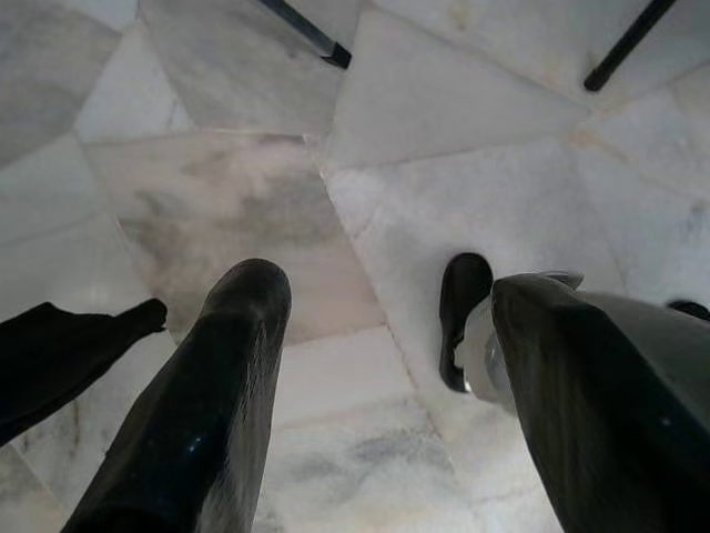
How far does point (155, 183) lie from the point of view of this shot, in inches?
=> 27in.
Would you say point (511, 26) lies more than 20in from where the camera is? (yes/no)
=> Yes
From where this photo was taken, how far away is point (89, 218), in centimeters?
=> The camera is 70cm from point (89, 218).
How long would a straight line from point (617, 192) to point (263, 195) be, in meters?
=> ~0.50m
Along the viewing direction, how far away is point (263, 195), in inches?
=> Its depth is about 26in.
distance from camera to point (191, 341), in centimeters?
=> 7cm or so.
